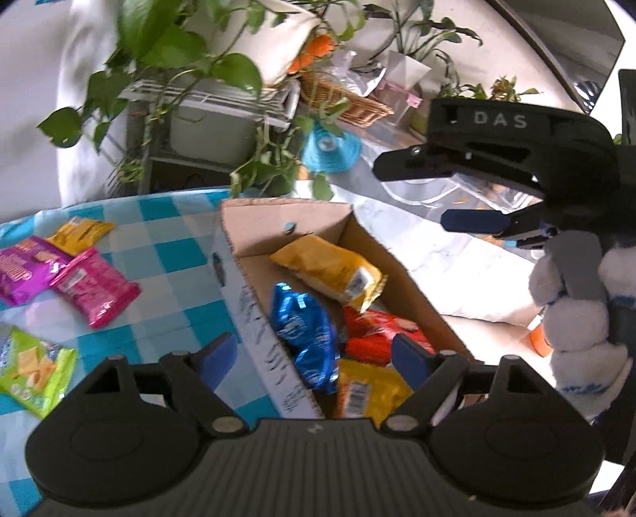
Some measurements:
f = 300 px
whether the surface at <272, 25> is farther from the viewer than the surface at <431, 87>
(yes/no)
no
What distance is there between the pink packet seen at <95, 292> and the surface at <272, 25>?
Straight line: 12.5 inches.
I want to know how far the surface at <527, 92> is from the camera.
Its depth is about 22.9 inches.
